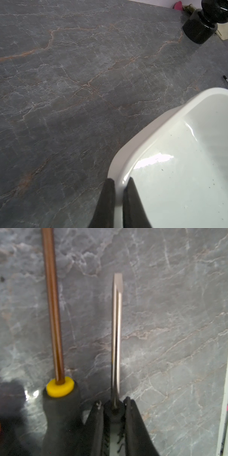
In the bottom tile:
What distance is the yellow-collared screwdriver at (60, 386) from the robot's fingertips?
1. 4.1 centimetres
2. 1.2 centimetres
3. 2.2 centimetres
1.
